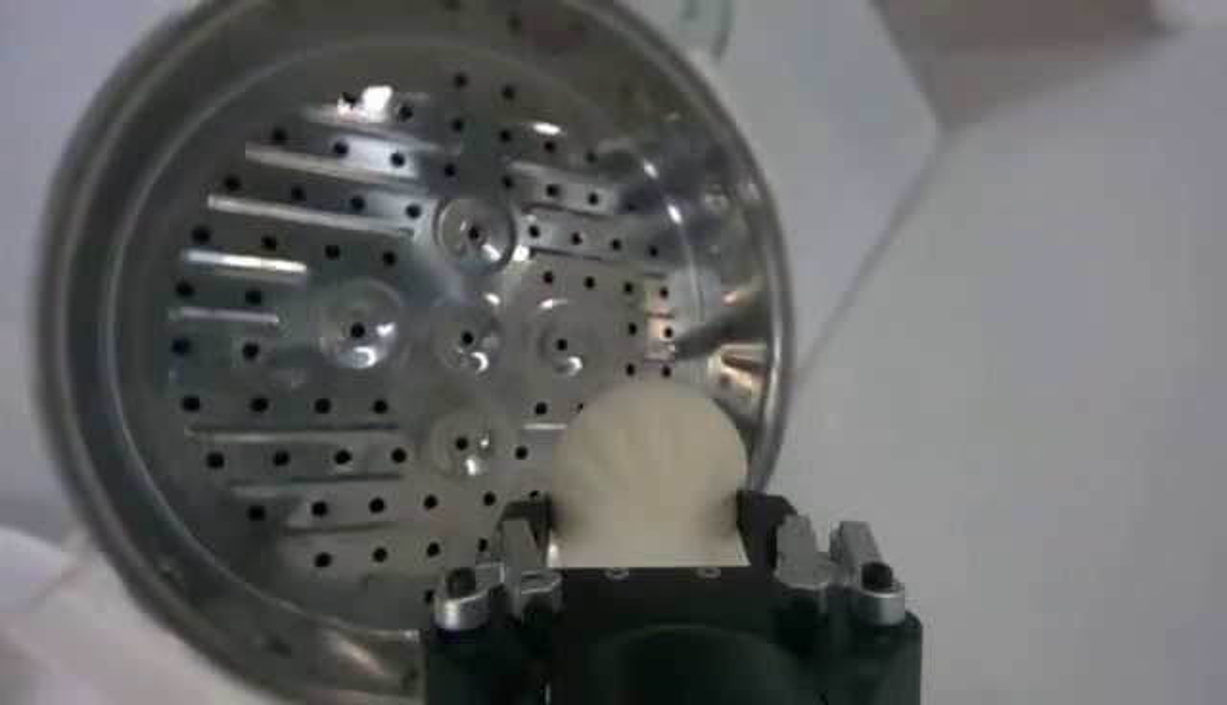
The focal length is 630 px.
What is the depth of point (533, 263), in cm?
32.9
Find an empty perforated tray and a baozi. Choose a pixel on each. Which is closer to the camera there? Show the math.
Empty perforated tray: at (413, 343), depth ≈ 29.9 cm
Baozi: at (647, 474), depth ≈ 23.3 cm
Compare the depths: 23.3 < 29.9
Closer: baozi
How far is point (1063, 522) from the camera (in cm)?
38.0
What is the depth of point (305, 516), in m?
0.28
